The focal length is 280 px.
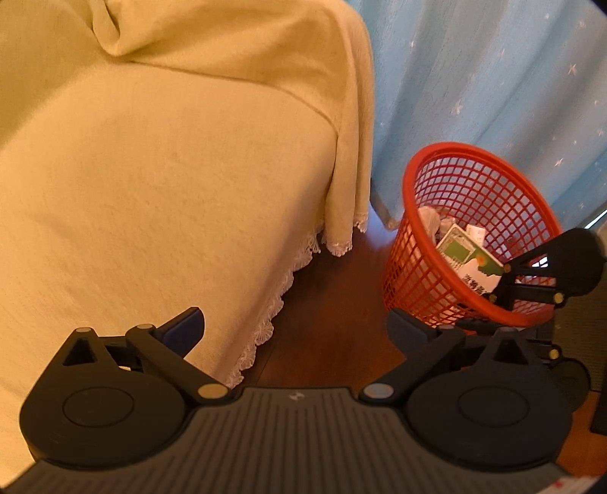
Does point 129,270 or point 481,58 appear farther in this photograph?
point 481,58

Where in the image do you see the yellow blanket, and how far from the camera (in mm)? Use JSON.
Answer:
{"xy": [171, 190], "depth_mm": 281}

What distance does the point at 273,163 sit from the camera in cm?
33.0

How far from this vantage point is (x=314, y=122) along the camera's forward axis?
1.224 ft

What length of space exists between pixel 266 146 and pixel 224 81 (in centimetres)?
17.2

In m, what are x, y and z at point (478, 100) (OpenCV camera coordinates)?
(0.326, -0.274, 0.393)

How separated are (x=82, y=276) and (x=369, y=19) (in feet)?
2.009

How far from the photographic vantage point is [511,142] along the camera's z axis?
15.70 inches

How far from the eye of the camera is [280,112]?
1.192 feet

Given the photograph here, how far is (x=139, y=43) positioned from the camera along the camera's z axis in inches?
14.27

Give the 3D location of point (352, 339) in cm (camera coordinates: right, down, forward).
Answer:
(10.8, 18.9, 57.4)

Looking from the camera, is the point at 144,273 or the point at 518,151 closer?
the point at 144,273

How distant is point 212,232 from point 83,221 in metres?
0.159

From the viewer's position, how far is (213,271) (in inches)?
11.01

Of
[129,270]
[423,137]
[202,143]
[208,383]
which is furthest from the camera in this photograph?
[423,137]

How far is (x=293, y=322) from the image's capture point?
1.906ft

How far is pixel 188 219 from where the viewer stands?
277 millimetres

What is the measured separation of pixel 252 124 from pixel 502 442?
0.381 m
